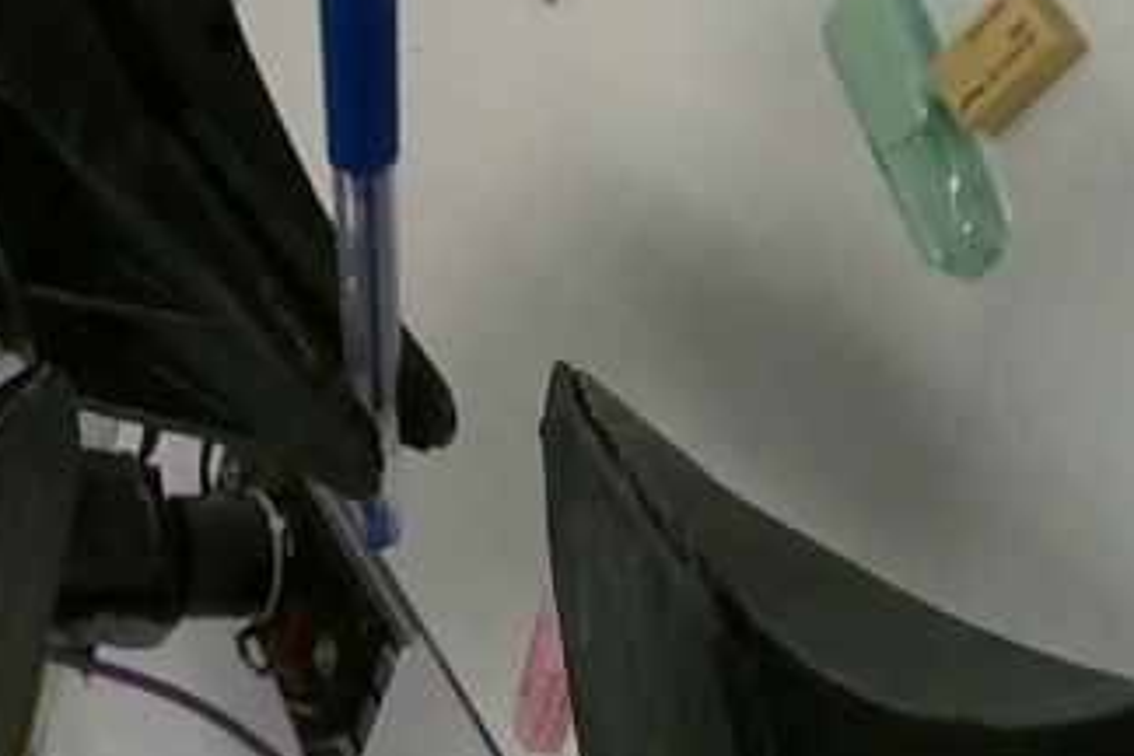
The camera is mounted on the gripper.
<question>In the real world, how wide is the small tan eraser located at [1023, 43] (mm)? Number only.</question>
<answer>23</answer>
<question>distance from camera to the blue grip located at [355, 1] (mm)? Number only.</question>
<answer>173</answer>
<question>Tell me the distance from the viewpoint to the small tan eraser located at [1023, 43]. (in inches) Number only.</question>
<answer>12.7</answer>
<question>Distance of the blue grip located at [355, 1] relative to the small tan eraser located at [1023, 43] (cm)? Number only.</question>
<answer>21.9</answer>
